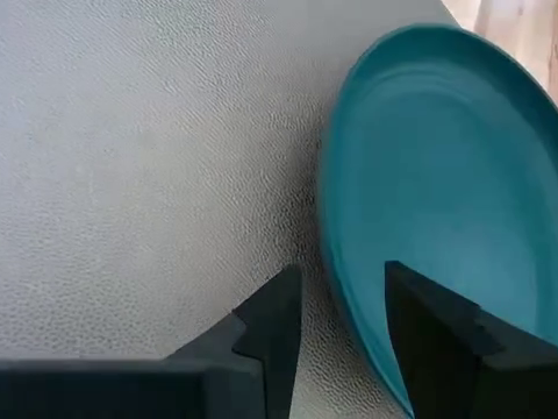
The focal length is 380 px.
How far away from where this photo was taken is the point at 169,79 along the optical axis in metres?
0.144

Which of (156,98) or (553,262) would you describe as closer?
(156,98)

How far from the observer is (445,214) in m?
0.179

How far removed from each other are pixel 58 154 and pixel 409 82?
156 mm

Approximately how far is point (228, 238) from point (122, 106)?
5.8 cm

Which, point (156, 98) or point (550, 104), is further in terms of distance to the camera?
point (550, 104)

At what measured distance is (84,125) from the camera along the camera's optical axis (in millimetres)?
127

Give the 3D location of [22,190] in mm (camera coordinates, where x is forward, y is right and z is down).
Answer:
(116, -75, -6)

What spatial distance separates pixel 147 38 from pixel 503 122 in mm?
191

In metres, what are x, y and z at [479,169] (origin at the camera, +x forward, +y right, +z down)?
(0.196, 0.109, -0.022)

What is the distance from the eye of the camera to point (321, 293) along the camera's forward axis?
0.496ft

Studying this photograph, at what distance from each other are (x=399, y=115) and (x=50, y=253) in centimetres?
15.3

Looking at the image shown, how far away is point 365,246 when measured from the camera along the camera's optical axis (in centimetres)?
15.3

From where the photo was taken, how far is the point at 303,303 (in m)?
0.147

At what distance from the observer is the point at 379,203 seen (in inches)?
6.43

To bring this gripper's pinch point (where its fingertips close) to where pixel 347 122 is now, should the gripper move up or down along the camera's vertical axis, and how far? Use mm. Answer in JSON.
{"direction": "up", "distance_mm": 57}

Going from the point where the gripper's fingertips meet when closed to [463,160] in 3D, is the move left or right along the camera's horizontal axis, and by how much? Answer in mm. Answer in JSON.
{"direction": "right", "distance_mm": 79}

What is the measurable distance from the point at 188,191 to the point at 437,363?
100 millimetres

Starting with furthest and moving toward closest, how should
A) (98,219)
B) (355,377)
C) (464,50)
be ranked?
(464,50) > (355,377) > (98,219)

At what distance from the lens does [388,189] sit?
16.8 cm

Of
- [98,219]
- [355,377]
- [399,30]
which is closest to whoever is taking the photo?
[98,219]

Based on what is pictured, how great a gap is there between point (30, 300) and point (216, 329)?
0.074 meters

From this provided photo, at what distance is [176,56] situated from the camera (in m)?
0.147

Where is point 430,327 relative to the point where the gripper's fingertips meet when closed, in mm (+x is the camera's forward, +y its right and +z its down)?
(-38, 10, 3)

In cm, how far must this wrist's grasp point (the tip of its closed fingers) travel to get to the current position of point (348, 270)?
3.8

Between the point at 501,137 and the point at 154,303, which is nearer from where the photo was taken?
the point at 154,303

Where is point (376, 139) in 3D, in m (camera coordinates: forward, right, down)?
(0.170, 0.045, -0.032)
